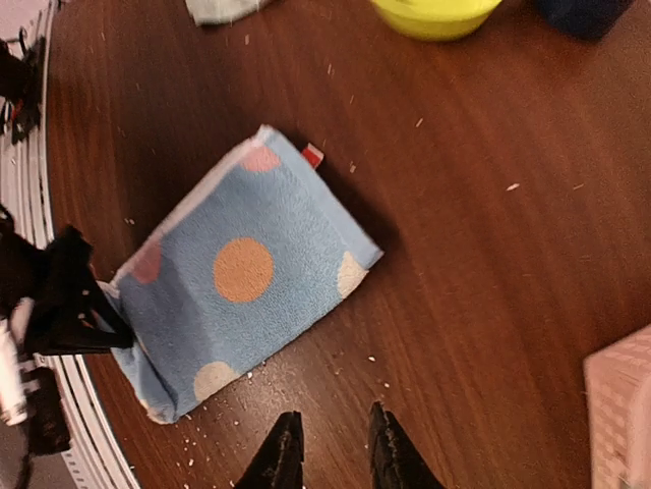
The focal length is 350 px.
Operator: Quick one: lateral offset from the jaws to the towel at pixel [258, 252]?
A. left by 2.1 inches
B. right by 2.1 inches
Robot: A
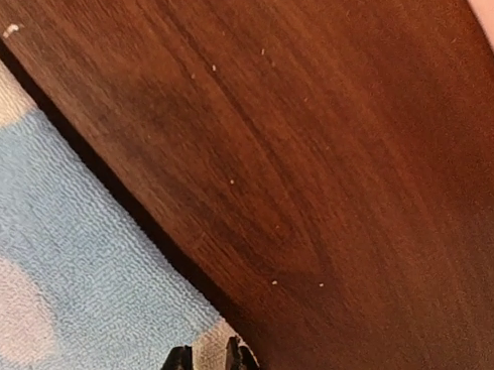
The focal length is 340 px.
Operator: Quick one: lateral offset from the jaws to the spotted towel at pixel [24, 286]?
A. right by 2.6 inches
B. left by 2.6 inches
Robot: B
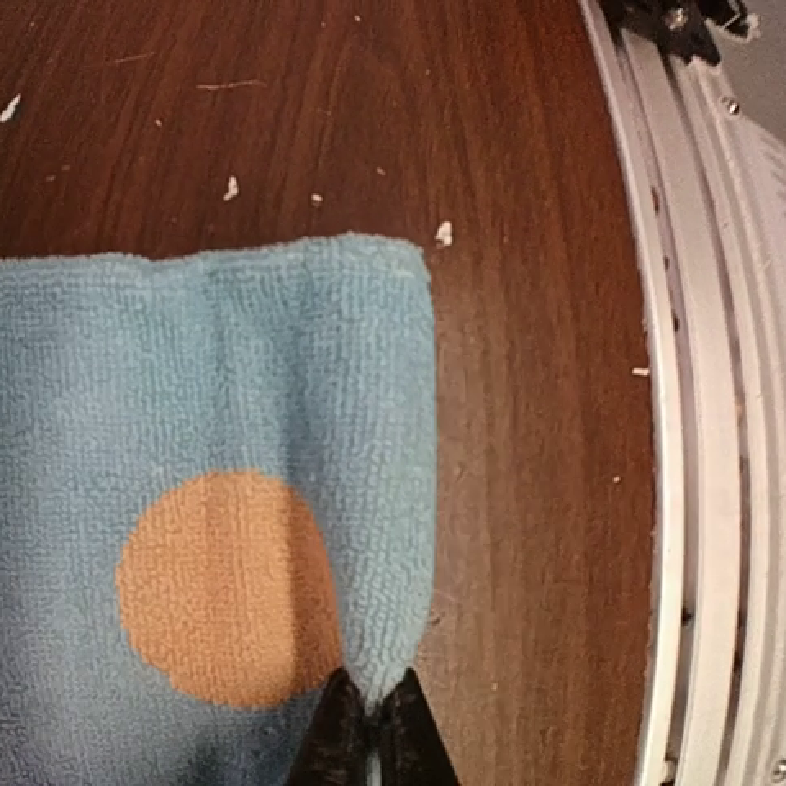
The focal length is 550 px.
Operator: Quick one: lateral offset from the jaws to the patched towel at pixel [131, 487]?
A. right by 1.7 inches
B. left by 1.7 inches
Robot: B
